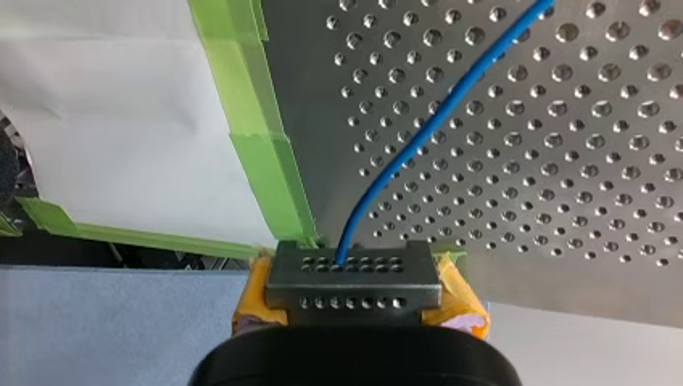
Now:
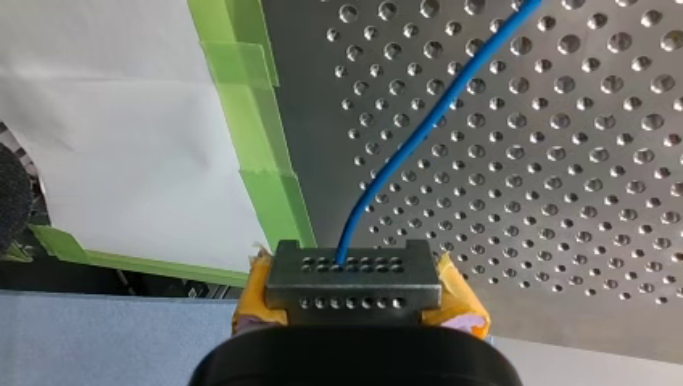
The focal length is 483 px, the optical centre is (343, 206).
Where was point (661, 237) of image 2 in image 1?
[664, 195]
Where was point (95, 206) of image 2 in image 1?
[84, 177]
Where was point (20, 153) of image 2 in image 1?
[4, 123]
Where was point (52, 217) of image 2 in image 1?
[39, 189]
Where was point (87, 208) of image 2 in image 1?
[76, 178]
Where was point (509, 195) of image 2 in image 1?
[509, 154]
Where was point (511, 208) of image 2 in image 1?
[510, 168]
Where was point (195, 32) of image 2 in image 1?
out of view
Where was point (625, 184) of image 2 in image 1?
[629, 139]
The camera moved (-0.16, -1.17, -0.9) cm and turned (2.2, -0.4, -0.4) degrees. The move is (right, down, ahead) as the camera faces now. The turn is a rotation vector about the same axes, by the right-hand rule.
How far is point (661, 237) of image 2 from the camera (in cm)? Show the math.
Match in image 1: (664, 195)
Lens distortion: small
Corrected for the turn = (664, 195) rotated by (-2.2, 0.4, 0.4) degrees = (669, 216)
Disparity in y = 216 - 237 = -21 px
Pixels from centre = 216 - 206 = 10 px
Depth = (focal length · move down - pixels from centre · move ahead) / disparity = (483 · (-1.17) - 10 · (-0.9)) / (-21) = (-565.11 - (-9)) / (-21) = -556.11 / (-21) = 26.5 cm
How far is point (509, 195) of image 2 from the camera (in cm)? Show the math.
Match in image 1: (509, 154)
Lens distortion: small
Corrected for the turn = (509, 154) rotated by (-2.2, 0.4, 0.4) degrees = (513, 174)
Disparity in y = 174 - 195 = -21 px
Pixels from centre = 174 - 206 = -32 px
Depth = (focal length · move down - pixels from centre · move ahead) / disparity = (483 · (-1.17) - (-32) · (-0.9)) / (-21) = (-565.11 - 28.8) / (-21) = -593.91 / (-21) = 28.3 cm
